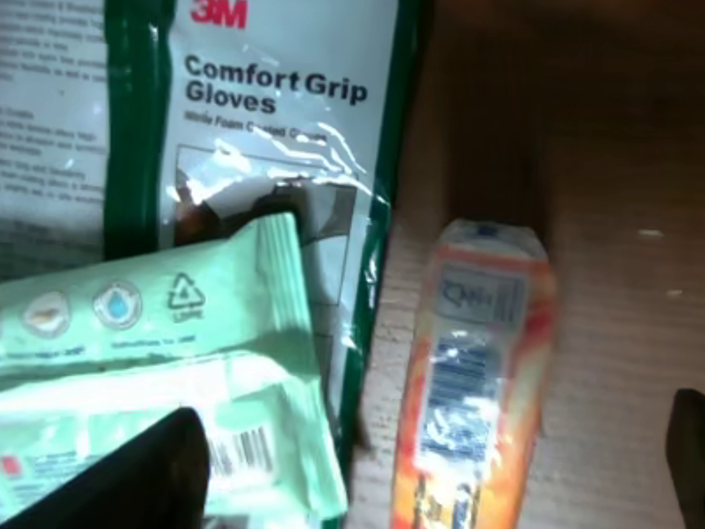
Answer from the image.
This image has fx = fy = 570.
Input: At what distance from the camera does pixel (605, 313) appear (cm)?
Output: 15.3
Input: From this vantage point, how far off is pixel (324, 306) (cm)?
Output: 16.4
Input: Between pixel (491, 278) and pixel (152, 408), which is at greater depth?
Output: pixel (152, 408)
Input: how far away is pixel (491, 278) from pixel (324, 306)
Give it in cm.
Output: 6.5
Input: Pixel (152, 408) and pixel (639, 64): distance (cm)?
Output: 15.6
Input: Could you check if pixel (591, 392) is closer to the camera than 7 centimeters?
Output: No
Input: Checking: how far is pixel (183, 369) from my camera right now (cm)?
Output: 15.3
